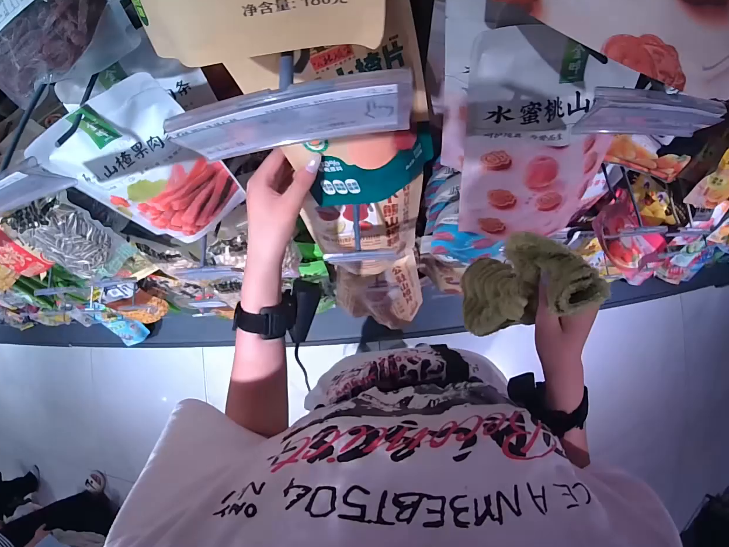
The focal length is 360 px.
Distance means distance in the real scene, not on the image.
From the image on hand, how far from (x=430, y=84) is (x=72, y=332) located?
1.884 meters

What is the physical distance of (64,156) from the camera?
22.8 centimetres

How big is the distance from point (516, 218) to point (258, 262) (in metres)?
0.261

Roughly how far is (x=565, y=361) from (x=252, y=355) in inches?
12.31

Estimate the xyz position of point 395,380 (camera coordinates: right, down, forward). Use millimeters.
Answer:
(42, 137, 451)

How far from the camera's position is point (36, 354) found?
1.402m

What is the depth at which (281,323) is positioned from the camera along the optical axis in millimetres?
365

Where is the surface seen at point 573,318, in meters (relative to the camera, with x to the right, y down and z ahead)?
(0.181, 0.038, 0.271)

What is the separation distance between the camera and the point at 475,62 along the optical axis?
0.190 m

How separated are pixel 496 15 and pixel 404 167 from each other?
0.652 ft

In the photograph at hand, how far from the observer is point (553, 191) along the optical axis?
0.999 ft

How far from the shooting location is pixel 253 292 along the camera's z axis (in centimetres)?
34.3

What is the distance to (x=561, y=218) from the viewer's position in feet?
1.141

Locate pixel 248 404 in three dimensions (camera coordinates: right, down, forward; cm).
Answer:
(-12.5, 14.5, 36.2)

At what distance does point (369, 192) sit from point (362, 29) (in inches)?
10.48

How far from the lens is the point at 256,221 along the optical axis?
13.18 inches

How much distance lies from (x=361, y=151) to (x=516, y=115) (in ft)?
0.508

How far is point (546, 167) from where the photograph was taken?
279mm
